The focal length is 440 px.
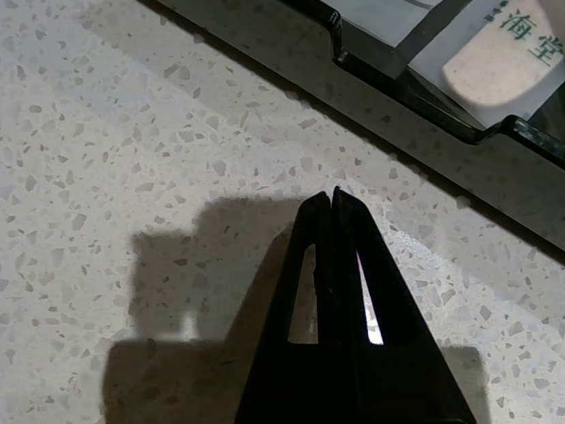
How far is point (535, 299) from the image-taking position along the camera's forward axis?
0.14 metres

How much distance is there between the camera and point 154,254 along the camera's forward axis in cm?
14.3

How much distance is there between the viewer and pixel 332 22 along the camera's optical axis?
0.11 m

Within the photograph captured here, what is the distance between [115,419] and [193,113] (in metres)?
0.10

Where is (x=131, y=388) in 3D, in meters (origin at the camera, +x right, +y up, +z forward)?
(-0.046, -0.054, 0.134)

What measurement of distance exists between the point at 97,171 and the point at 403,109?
0.10 meters

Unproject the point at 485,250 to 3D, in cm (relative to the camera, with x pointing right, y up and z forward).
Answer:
(6.6, -1.2, 14.1)

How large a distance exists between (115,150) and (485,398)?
0.14 m

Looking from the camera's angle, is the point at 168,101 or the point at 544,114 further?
the point at 168,101

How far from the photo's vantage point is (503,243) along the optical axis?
14.1cm

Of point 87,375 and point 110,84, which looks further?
point 110,84

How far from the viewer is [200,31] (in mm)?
160

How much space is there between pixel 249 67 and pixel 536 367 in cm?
13.5

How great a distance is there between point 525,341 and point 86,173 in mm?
151

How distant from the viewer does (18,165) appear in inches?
5.93

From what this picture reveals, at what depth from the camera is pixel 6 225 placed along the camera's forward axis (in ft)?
0.48

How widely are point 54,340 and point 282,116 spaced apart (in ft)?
0.34

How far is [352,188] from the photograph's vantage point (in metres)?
0.15

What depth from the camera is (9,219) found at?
0.15 meters

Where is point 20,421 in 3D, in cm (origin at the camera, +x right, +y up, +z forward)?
(-7.9, -6.3, 13.2)

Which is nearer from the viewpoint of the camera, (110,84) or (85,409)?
(85,409)
